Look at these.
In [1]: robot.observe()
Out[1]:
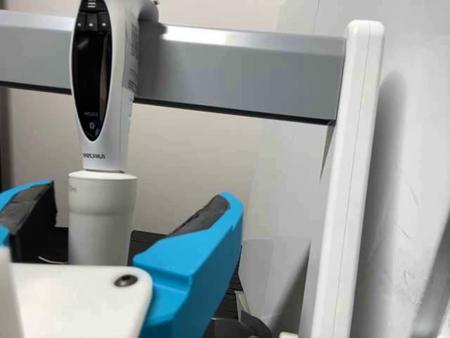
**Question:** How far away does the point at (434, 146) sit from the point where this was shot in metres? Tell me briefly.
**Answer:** 0.166 metres from the camera.

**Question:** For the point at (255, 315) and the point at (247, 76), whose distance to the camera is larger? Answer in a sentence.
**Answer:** The farther one is the point at (255, 315).

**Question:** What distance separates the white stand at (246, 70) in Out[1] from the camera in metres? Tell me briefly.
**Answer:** About 0.189 metres from the camera.

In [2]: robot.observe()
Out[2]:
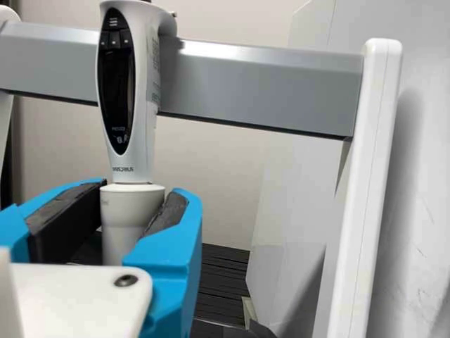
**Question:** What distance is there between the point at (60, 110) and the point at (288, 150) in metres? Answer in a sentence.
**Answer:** I'd say 0.750 metres.

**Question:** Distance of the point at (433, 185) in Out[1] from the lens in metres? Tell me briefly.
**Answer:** Depth: 0.165 metres.

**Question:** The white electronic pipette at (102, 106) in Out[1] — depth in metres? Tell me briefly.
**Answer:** Approximately 0.167 metres.

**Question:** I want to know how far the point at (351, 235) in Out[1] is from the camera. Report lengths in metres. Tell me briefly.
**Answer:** Maybe 0.169 metres.

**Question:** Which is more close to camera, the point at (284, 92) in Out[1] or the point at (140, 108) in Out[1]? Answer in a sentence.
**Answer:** The closer one is the point at (284, 92) in Out[1].

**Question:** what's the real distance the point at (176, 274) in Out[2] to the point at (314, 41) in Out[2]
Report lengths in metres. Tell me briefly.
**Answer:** Roughly 0.355 metres in a straight line.

